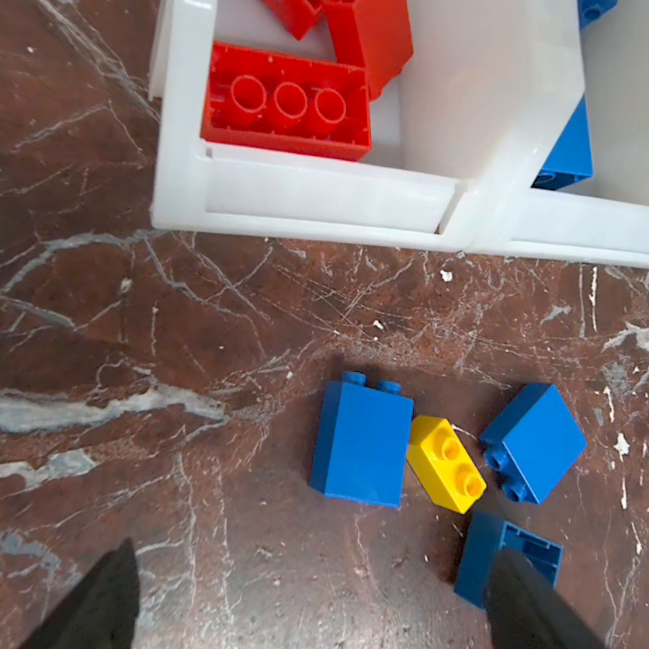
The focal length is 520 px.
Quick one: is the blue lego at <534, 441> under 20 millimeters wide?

nope

